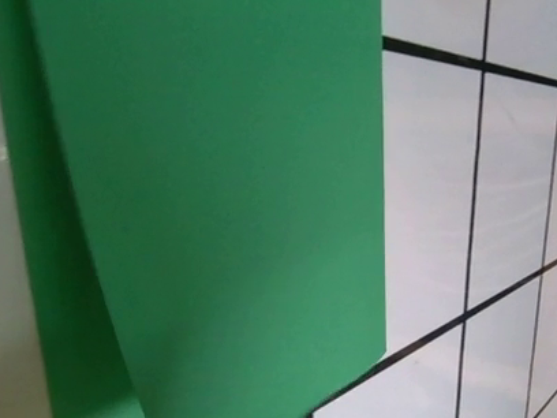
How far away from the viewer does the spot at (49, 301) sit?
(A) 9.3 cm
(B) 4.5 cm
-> A
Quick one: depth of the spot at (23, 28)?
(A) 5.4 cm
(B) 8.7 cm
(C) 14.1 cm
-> B
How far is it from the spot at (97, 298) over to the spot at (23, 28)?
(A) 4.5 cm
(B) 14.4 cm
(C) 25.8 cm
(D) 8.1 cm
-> A
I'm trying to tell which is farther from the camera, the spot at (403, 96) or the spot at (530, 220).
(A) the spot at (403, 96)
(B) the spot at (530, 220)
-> B
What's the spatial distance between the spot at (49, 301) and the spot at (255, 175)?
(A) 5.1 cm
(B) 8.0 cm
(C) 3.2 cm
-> A
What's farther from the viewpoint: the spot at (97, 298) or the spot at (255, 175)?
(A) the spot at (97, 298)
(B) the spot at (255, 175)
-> B
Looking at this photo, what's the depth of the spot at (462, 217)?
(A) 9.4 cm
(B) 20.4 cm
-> B
